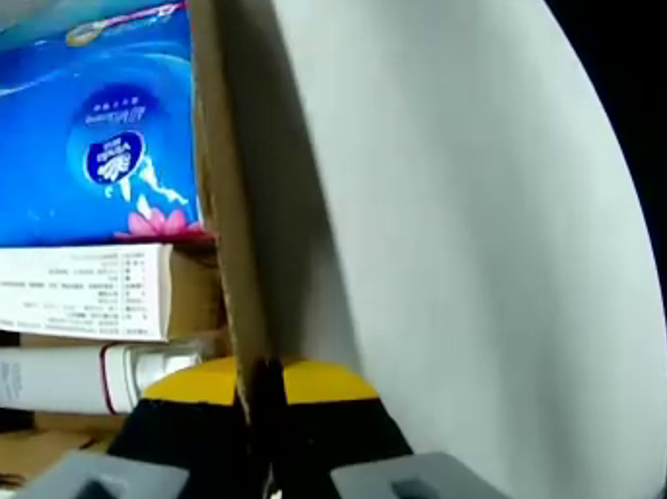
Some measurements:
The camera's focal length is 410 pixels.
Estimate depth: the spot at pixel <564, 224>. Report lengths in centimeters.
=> It's 18.3 cm away.
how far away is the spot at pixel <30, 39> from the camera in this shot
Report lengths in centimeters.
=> It's roughly 12.7 cm from the lens.
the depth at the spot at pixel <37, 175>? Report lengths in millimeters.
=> 116 mm.
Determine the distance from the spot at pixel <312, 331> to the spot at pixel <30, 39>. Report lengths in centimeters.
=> Straight line: 18.2 cm.
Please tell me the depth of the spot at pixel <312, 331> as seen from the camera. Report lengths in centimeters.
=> Close to 17.1 cm.
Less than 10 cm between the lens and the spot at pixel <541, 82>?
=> No.
